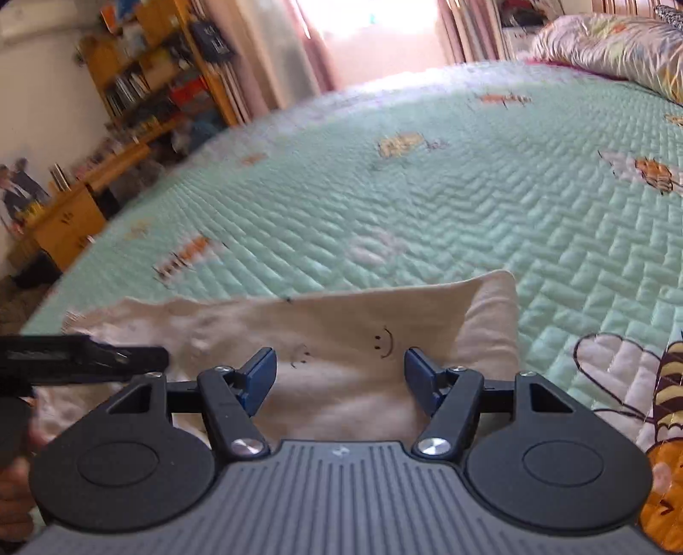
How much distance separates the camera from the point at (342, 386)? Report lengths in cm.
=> I'd estimate 16.1 cm.
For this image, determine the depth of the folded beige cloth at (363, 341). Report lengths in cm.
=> Estimated at 18.1 cm.
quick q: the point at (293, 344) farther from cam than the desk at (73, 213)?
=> No.
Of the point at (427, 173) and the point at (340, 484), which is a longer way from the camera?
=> The point at (427, 173).
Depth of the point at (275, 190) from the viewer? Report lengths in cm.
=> Approximately 48.0 cm.
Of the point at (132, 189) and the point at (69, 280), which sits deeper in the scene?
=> The point at (132, 189) is more distant.
